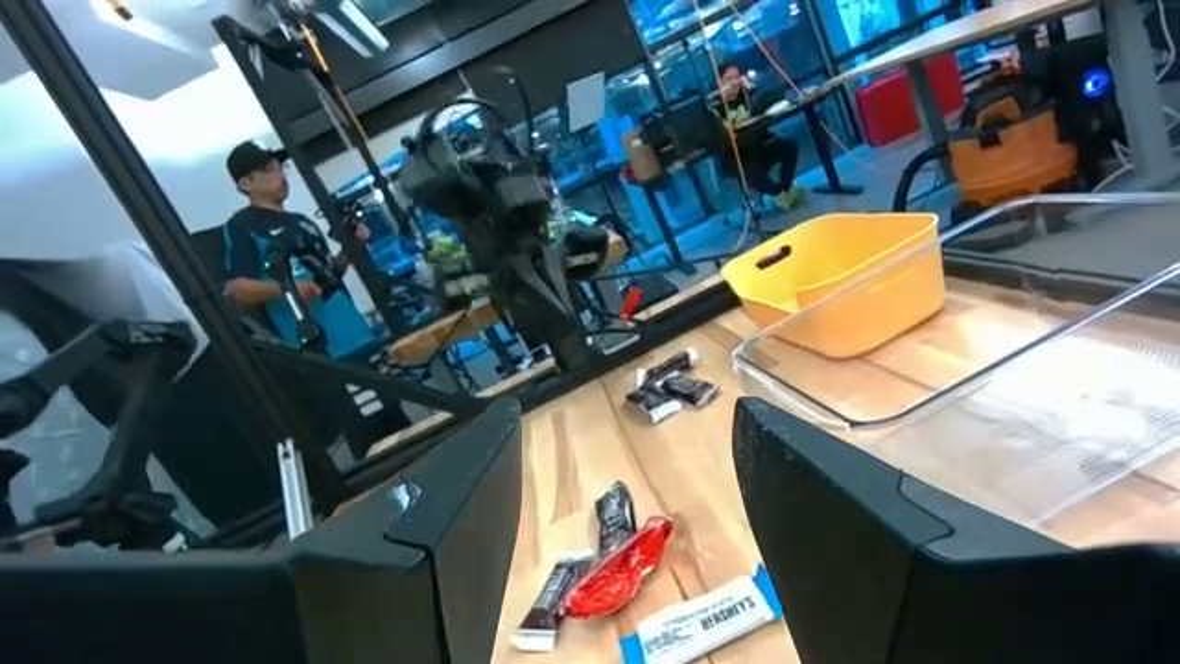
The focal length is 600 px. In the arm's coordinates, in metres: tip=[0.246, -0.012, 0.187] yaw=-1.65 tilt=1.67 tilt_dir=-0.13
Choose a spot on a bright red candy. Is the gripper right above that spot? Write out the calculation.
Bright red candy: at (603, 591)
Spot straight below the gripper: below the picture
Gap right in the picture ≈ -0.086 m
Gap up in the picture ≈ 0.217 m
Picture right, in the arm's axes = (cos(yaw), sin(yaw)) = (cos(-1.65), sin(-1.65)) = (-0.079, -0.997)
Picture up, in the arm's axes = (-sin(yaw), cos(yaw)) = (0.997, -0.079)
Move = gap right · picture right + gap up · picture up = -0.086 · (-0.079, -0.997) + 0.217 · (0.997, -0.079) = (0.223, 0.069) m
Target = tip + move = (0.246, -0.012) + (0.223, 0.069) = (0.469, 0.057) m
Distance to move = √(0.223² + 0.069²) = 0.233 m
Lined up (within 0.02 m)? 0.233 ≥ 0.02, so no
